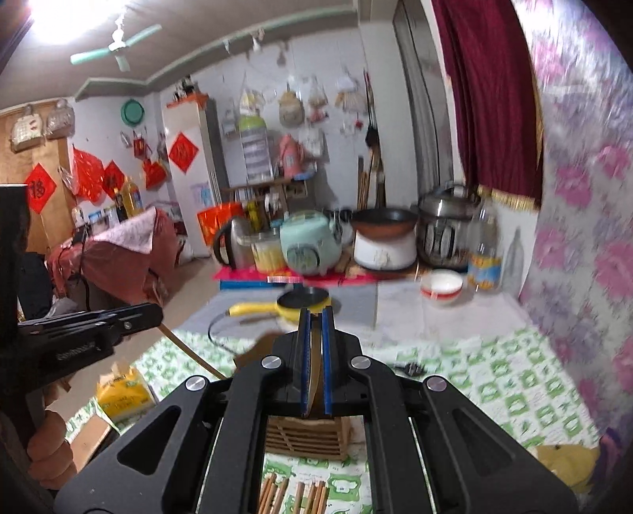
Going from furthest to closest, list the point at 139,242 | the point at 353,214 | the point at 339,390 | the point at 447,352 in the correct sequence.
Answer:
the point at 139,242 → the point at 353,214 → the point at 447,352 → the point at 339,390

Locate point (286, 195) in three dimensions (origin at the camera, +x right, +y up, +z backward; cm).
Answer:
(-26.8, 50.8, -209.9)

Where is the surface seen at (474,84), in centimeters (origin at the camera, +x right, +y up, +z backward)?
(57.4, 61.7, -58.6)

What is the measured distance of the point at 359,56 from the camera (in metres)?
1.720

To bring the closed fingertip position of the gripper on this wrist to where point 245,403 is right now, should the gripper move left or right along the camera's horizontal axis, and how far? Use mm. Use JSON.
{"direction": "left", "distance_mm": 22}

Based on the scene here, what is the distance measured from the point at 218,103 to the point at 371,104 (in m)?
1.618

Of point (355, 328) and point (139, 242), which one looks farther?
point (139, 242)

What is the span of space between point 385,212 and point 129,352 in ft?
5.739

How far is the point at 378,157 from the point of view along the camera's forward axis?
2.059 m

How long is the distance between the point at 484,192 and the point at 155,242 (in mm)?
2004

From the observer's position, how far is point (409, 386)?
0.231 ft

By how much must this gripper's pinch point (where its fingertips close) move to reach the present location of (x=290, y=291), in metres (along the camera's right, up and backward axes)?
(-0.080, -0.077, -0.590)

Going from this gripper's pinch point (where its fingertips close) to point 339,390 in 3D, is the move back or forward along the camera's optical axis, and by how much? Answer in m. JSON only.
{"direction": "back", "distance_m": 0.059}

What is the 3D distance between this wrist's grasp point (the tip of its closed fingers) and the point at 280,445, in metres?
0.260

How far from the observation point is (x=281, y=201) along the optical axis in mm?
2002

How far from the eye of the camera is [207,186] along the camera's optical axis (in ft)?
7.197

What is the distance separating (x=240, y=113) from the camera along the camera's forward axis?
2.130 m

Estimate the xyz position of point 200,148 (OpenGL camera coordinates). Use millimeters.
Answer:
(-1139, 1026, -2036)

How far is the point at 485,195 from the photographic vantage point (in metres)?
0.525

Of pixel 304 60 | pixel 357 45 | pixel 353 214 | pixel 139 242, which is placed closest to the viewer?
pixel 353 214

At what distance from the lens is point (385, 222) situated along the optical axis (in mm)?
850

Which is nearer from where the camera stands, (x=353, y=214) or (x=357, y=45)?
(x=353, y=214)

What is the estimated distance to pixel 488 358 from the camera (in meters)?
0.354

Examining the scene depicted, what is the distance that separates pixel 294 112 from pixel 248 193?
0.909m

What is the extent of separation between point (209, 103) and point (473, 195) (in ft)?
8.423

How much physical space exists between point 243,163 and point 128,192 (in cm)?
127.7
